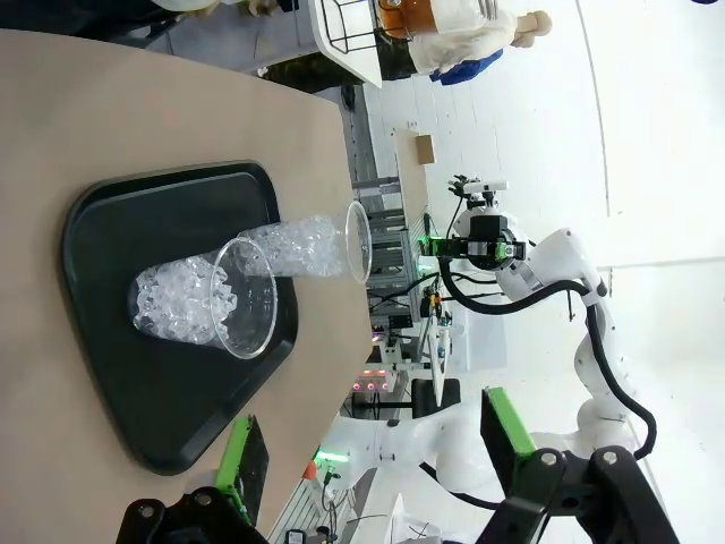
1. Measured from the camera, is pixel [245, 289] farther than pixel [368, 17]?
nope
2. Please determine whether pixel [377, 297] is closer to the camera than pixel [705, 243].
yep
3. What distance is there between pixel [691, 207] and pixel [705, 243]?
about 43 cm
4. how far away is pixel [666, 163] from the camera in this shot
about 323 cm
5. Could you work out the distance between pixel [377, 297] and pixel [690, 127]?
about 362 cm
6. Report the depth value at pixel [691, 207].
about 327 cm
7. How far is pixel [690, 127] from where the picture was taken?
about 299 cm
